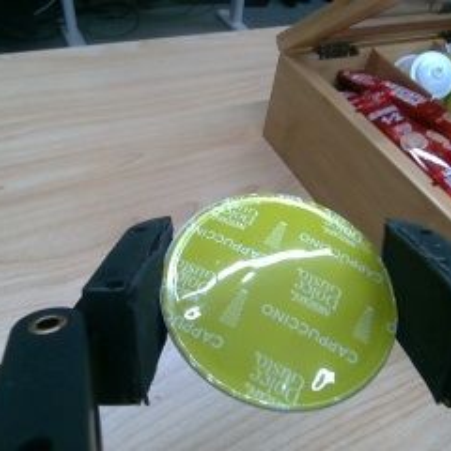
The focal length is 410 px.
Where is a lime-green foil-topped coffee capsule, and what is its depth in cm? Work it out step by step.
Pixel: (279, 309)
Endpoints: (162, 302), (393, 302)
Size in the image = 393 - 162 = 231 px
Actual size: about 4.5 cm
Distance from the camera = focal length * actual size / size in the image = 410 * 4.5 / 231 = 8.0 cm
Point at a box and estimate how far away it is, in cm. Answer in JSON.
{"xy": [359, 175], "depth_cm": 25.5}
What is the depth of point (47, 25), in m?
1.701
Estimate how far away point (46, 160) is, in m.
0.294
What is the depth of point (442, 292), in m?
0.070
